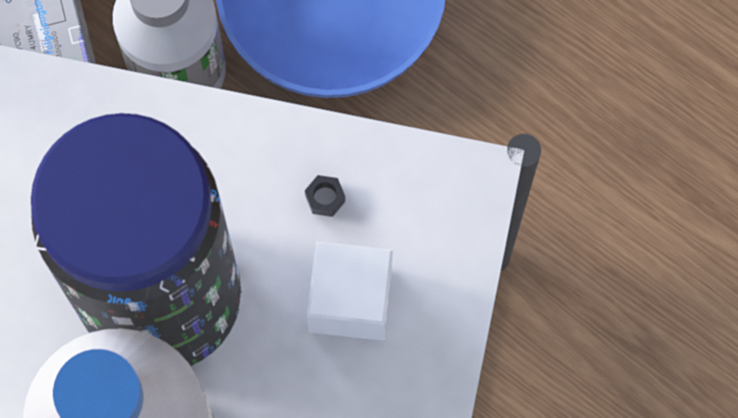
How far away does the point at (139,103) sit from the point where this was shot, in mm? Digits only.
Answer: 858
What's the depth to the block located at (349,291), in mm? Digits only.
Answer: 799
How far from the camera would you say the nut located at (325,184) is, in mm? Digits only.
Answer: 842
